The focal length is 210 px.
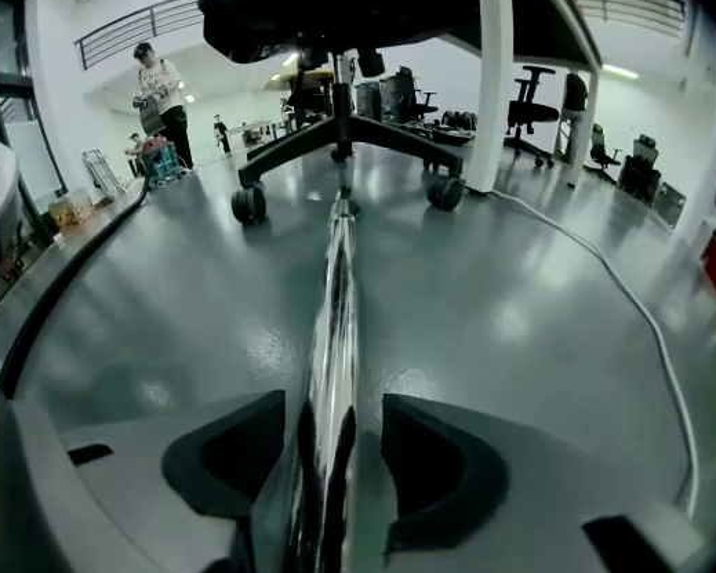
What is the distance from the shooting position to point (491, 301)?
0.222 metres

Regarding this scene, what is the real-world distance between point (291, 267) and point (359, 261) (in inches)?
3.47

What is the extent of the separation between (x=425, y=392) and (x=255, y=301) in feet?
0.628

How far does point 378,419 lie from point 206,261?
12.63 inches

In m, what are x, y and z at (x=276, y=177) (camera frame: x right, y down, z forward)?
(-0.268, -0.375, 0.632)

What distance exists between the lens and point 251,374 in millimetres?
153

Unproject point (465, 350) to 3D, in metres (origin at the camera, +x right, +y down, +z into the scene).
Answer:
(0.098, 0.056, 0.177)

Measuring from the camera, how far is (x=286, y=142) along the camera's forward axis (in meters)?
0.375

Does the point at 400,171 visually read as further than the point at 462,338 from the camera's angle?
Yes

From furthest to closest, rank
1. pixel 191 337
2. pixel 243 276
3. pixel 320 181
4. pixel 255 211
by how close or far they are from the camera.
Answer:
pixel 320 181, pixel 255 211, pixel 243 276, pixel 191 337

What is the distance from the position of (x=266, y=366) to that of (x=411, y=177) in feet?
2.072

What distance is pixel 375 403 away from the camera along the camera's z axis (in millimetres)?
143

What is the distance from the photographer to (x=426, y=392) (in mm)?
150

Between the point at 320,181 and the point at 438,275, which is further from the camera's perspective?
the point at 320,181

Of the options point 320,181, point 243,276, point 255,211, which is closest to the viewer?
point 243,276

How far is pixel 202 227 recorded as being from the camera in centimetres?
38.0

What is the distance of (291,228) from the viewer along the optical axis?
0.342 metres

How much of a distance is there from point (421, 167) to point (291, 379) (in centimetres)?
78.8

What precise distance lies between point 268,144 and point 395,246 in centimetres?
57.7

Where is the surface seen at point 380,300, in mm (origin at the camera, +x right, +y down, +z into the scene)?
(23, 14, 220)

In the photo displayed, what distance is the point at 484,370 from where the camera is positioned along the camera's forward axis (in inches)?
6.35

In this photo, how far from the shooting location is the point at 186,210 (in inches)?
19.35

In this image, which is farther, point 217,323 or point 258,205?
point 258,205
